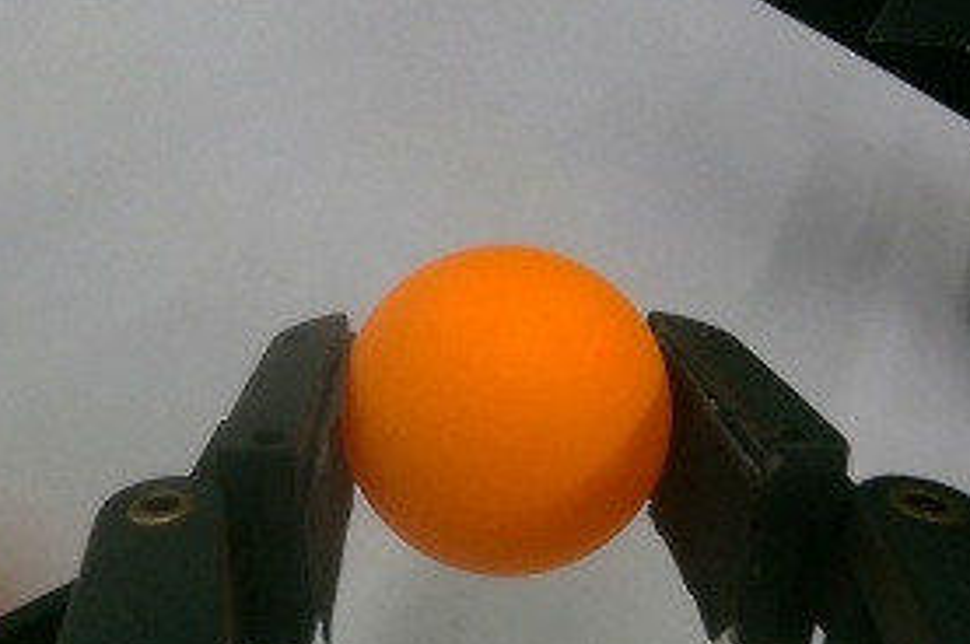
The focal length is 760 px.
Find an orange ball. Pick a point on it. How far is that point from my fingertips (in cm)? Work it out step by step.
Where the fingertips would meet: pixel (488, 379), depth: about 11.4 cm
Orange ball: pixel (509, 386), depth: about 7.1 cm
Ahead = object depth - fingertip depth = 7.1 - 11.4 = -4.3 cm
Right of the fingertips: about -0.2 cm
Down from the fingertips: about -0.2 cm
Distance = sqrt(ahead^2 + right^2 + down^2) = sqrt((-4.3)^2 + (-0.2)^2 + (-0.2)^2) = 4.3 cm
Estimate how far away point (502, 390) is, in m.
0.07
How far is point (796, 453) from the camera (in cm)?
6.4
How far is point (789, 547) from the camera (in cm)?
6.7
